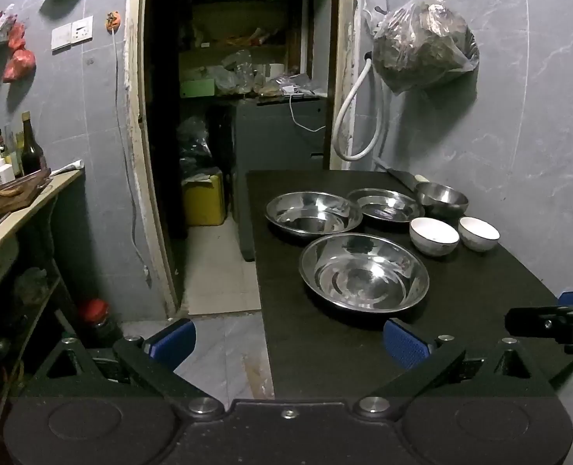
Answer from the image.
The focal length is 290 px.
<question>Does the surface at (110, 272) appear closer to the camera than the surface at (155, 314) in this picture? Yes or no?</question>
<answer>yes</answer>
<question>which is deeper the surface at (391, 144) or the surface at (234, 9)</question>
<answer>The surface at (234, 9) is the farther one.</answer>
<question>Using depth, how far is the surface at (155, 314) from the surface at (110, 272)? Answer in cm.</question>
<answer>About 30.6 cm apart.</answer>
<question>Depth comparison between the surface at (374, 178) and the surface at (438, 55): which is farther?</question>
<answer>The surface at (374, 178) is the farther one.</answer>
